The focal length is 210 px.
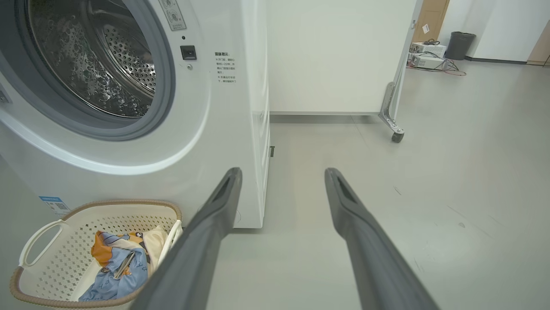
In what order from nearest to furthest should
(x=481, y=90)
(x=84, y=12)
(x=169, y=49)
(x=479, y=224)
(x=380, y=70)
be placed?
(x=169, y=49) → (x=84, y=12) → (x=479, y=224) → (x=380, y=70) → (x=481, y=90)

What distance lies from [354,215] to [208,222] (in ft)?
0.189

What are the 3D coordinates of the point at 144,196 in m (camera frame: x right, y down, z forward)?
(-0.309, 0.064, 0.491)

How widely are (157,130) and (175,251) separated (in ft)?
1.349

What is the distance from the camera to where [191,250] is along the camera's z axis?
66mm

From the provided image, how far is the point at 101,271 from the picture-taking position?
0.439m

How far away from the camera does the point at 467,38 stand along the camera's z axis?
87.38 inches

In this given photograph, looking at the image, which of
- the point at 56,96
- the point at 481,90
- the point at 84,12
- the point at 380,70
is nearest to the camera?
the point at 56,96

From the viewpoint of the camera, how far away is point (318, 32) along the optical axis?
84.1cm

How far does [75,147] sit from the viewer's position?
43.3 cm

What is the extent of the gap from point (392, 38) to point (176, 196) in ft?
3.269

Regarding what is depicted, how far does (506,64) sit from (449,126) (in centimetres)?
236.9

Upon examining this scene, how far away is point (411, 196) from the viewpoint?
697 mm

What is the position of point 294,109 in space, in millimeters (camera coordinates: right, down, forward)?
(98, -299, 1041)

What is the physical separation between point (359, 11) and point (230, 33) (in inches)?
29.71

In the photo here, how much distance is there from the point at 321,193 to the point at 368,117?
0.695 m

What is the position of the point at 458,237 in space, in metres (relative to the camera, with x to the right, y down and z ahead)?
(0.517, 0.194, 0.572)

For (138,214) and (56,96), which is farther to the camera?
(138,214)

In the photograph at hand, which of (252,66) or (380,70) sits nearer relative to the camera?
(252,66)

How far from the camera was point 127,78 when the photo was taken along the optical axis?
0.583m

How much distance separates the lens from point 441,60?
2.019 meters

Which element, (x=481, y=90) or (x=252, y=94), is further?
(x=481, y=90)

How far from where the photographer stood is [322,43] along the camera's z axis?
0.864 metres
